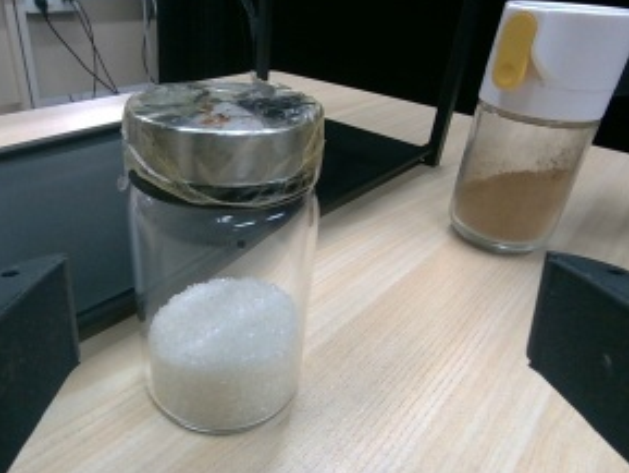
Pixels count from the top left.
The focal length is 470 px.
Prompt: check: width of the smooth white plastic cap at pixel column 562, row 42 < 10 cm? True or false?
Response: True

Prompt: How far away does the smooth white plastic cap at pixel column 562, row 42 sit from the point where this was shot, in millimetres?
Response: That's 218 mm.

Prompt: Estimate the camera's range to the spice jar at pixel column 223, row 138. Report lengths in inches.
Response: Roughly 4.6 in from the viewpoint.

